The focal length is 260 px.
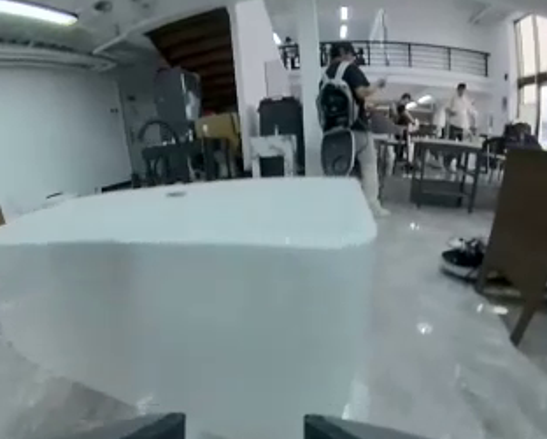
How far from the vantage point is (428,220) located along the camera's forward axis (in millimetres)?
2508

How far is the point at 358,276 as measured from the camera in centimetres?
37.2

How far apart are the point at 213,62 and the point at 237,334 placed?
15.670 feet

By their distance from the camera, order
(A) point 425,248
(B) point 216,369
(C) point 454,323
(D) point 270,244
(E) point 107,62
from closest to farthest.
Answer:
(D) point 270,244, (B) point 216,369, (C) point 454,323, (A) point 425,248, (E) point 107,62

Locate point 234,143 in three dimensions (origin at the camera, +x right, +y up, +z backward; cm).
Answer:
(-49.9, 100.6, -349.3)

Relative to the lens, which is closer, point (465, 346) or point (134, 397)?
point (134, 397)

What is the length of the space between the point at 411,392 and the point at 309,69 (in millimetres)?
3207

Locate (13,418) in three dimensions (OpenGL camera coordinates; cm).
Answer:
(-89.5, -62.6, -48.2)

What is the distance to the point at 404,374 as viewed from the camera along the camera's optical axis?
0.737 metres

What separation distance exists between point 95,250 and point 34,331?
60.9 centimetres

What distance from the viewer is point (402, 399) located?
25.24 inches

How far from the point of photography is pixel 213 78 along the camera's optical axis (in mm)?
4484

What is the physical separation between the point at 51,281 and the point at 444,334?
135.5 cm

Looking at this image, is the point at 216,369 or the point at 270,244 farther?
the point at 216,369

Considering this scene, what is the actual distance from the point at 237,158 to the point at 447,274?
3.001 meters

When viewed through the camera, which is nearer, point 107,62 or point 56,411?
point 56,411

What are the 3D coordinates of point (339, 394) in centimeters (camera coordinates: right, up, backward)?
(13.6, -32.9, -43.7)

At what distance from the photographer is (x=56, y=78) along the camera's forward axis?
3.222 metres

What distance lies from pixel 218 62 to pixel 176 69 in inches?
38.59

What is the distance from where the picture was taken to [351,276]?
363 millimetres

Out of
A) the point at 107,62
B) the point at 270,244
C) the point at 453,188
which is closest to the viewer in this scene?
the point at 270,244

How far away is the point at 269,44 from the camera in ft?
15.189

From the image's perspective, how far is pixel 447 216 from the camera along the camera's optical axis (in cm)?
265.4
